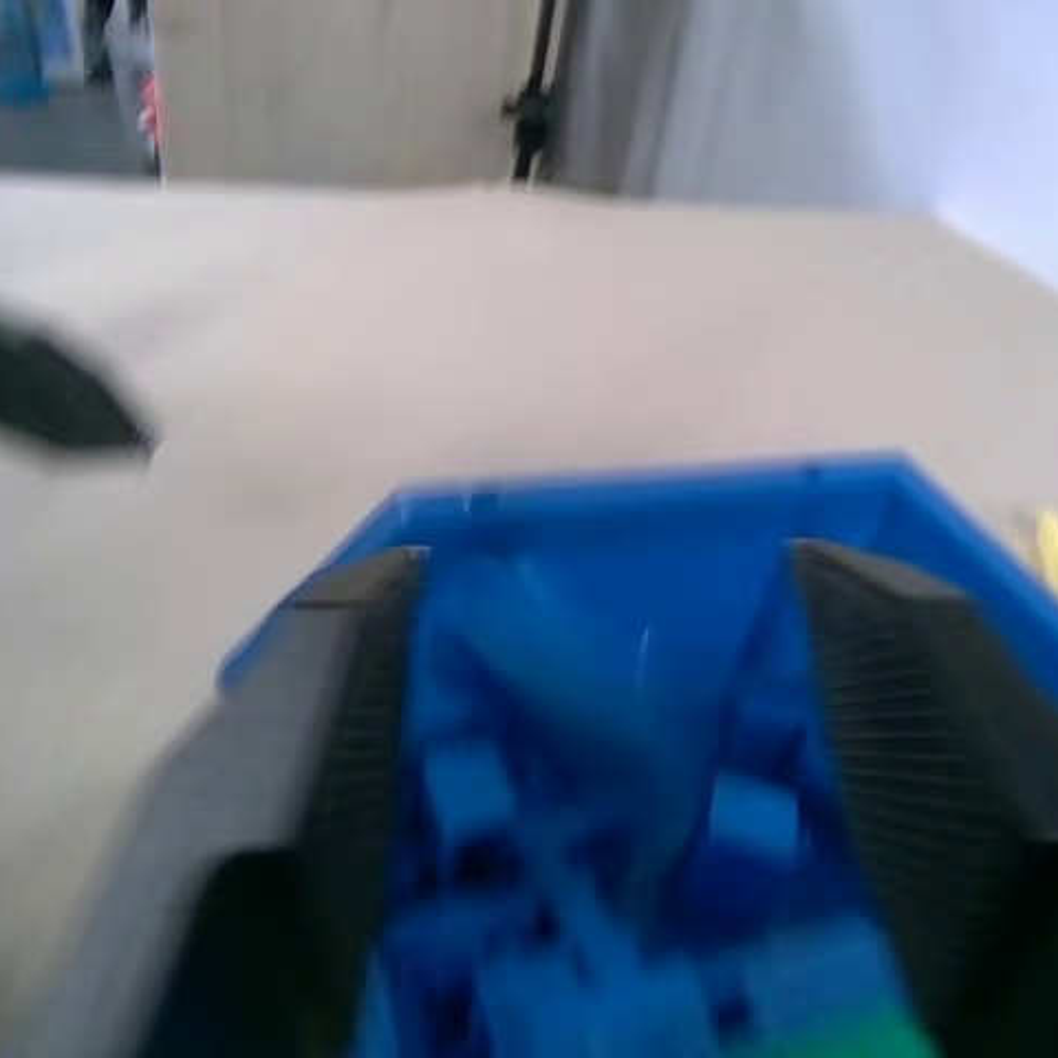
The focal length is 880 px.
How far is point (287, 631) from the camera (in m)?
0.07
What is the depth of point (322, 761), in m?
0.06
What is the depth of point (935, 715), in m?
0.07
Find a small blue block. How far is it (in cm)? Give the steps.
Position in the image: (472, 805)
Edges: (427, 808), (510, 784)
Apparent size = sqrt((510 - 427)^2 + (808 - 784)^2) = 86 px
Real size: about 1.9 cm
Depth = focal length * real size / apparent size = 880 * 1.9 / 86 = 19.4 cm
